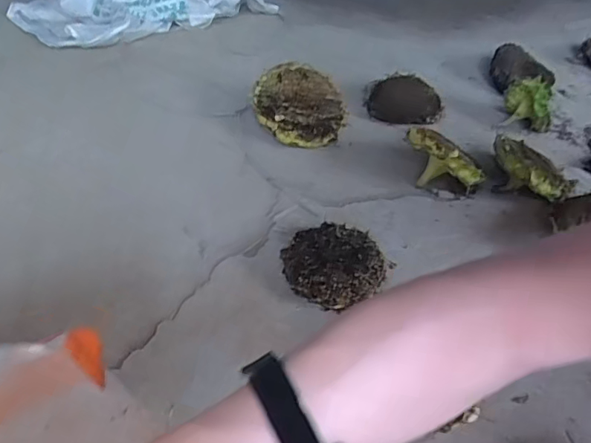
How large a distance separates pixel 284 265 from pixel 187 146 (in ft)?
1.353

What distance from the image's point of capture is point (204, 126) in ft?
3.633

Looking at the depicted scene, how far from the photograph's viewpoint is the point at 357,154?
1.087 meters

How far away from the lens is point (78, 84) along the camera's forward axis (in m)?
1.216

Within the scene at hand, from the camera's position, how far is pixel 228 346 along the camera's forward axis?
727 mm

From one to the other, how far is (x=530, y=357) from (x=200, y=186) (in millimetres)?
781

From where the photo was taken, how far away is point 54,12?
143.4 centimetres

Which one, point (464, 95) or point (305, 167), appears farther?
point (464, 95)

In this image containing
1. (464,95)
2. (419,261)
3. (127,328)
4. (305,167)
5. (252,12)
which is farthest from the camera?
(252,12)

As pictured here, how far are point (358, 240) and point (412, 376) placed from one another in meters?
0.550

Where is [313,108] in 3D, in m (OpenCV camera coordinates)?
(0.037, -0.235, 1.091)

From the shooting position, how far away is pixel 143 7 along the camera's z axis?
4.559 ft

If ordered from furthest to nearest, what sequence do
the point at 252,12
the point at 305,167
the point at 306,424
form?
the point at 252,12
the point at 305,167
the point at 306,424

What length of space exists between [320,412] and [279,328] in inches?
19.30

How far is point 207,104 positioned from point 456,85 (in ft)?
2.007

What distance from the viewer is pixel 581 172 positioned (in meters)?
1.034

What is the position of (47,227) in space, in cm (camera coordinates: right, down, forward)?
(-40.2, 1.0, 85.4)

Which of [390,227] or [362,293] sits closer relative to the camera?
[362,293]

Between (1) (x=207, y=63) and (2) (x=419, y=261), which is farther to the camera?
(1) (x=207, y=63)

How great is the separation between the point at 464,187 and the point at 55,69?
96.5 cm

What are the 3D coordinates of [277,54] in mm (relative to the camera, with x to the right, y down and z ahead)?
(-51, -480, 1514)

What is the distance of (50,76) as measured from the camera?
124.1 centimetres

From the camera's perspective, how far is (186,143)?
108.3cm
